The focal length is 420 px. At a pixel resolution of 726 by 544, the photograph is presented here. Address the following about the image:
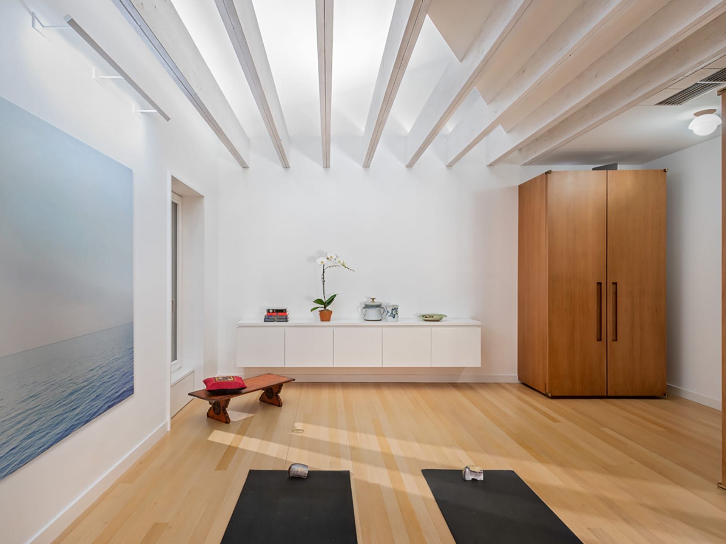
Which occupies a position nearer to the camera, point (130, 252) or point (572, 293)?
point (130, 252)

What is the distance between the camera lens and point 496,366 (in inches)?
201

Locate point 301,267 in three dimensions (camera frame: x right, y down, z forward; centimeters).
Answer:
(-73, -5, 505)

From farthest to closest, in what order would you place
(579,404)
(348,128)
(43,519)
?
1. (348,128)
2. (579,404)
3. (43,519)

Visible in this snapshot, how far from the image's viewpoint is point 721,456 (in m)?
2.96

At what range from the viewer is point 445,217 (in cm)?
512

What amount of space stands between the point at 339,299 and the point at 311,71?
8.12ft

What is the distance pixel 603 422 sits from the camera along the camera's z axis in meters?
3.69

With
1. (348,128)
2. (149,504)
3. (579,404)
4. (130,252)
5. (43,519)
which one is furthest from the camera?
(348,128)

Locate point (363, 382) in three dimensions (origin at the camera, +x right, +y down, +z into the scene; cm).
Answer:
(0, 131, 502)

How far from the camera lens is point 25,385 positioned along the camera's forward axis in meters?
1.81

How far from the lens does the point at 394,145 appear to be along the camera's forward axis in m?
5.06

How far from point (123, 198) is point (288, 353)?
2.53 meters

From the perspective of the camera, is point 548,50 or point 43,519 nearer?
point 43,519

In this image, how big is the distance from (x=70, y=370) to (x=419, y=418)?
8.76 ft

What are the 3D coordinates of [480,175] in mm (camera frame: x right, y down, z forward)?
(1417, -1168, 5129)

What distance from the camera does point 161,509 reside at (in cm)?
225

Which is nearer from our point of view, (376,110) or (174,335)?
(376,110)

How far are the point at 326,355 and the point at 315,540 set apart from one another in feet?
8.98

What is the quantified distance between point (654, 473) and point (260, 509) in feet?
8.08

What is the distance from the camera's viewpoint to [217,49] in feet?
11.0

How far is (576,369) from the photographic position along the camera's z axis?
441cm

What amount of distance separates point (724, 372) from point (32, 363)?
3659mm
